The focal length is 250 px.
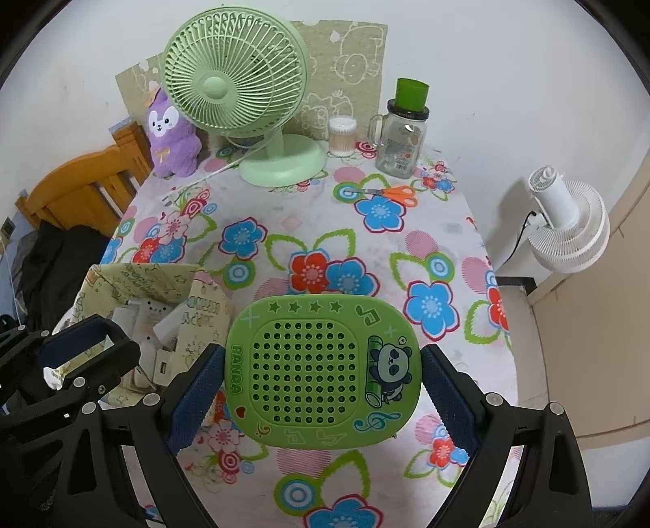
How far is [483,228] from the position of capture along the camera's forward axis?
2.423 ft

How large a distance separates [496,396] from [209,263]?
366mm

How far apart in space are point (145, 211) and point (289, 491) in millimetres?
544

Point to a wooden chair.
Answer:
(77, 190)

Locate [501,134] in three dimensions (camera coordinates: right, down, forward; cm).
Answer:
(44.9, -36.2, 43.2)

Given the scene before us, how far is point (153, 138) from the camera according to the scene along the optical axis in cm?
37.8

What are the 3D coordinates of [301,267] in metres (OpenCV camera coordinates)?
(-0.029, -0.014, 0.337)

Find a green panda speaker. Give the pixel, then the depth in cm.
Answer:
[322, 372], 10.4 cm

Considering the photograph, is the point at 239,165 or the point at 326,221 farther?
the point at 239,165

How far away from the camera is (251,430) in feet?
0.312

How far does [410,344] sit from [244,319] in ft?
0.257

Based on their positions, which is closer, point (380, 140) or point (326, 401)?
point (326, 401)

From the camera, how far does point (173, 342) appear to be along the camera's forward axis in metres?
0.243

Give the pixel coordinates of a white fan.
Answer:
[569, 227]

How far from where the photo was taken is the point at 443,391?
0.274 feet

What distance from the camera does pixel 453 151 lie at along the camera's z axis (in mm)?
507

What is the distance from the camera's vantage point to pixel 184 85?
0.214 meters

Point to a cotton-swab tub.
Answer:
(342, 135)

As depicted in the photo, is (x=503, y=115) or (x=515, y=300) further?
(x=515, y=300)

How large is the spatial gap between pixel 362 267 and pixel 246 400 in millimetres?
262

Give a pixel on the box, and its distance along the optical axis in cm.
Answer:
(142, 284), 25.2 cm

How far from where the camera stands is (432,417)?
235 mm

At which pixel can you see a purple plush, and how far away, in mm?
[173,135], 381 mm
